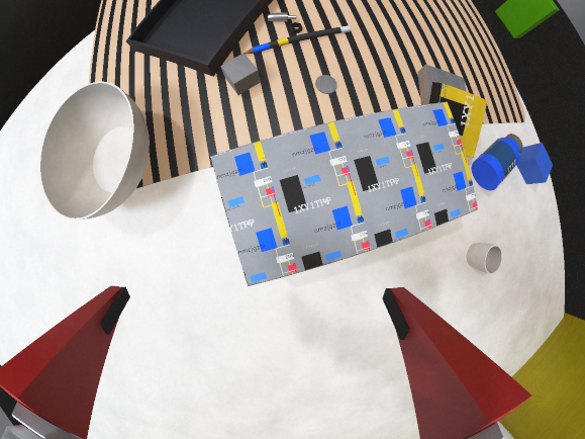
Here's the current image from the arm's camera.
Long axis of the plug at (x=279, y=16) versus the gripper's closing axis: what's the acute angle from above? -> Roughly 0 degrees.
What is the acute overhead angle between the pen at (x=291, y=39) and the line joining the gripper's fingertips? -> Roughly 19 degrees.
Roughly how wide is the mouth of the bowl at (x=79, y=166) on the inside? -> Roughly 5.3 in.
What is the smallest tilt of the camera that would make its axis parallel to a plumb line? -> Roughly 3 degrees.
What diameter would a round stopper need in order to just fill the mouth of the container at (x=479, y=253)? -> Roughly 1.2 in.
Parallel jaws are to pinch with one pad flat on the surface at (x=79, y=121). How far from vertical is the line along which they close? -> Roughly 69 degrees.
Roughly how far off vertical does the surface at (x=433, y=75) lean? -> Roughly 90 degrees.
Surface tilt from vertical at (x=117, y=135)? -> Roughly 90 degrees.
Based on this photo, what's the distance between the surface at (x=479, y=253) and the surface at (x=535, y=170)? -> Roughly 6.4 in.
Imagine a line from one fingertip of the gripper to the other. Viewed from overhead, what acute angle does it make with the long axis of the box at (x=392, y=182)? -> Roughly 16 degrees.
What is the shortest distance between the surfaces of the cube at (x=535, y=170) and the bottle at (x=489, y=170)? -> Roughly 0.8 in.
